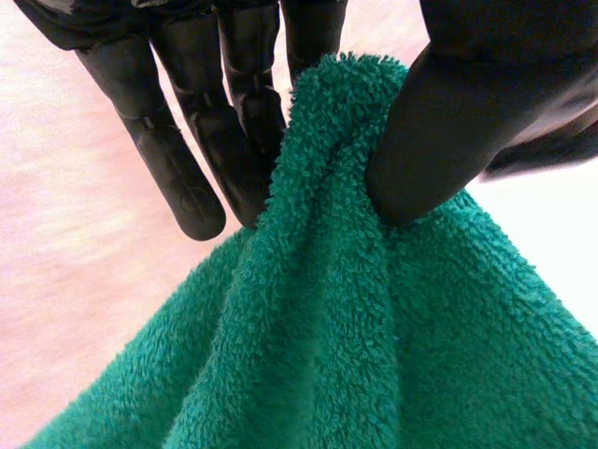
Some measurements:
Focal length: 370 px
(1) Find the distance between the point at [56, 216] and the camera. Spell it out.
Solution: fifty-one centimetres
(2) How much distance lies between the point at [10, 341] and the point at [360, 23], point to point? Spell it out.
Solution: eighty-eight centimetres
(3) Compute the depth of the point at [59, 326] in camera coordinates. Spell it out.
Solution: fifty centimetres
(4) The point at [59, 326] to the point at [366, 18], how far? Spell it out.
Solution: eighty-seven centimetres
